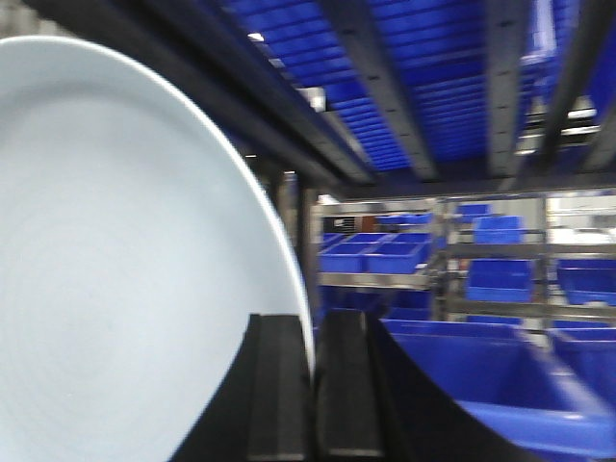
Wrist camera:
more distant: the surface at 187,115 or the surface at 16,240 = The surface at 16,240
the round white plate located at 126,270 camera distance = 164 millimeters
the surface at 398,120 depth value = 732 millimeters
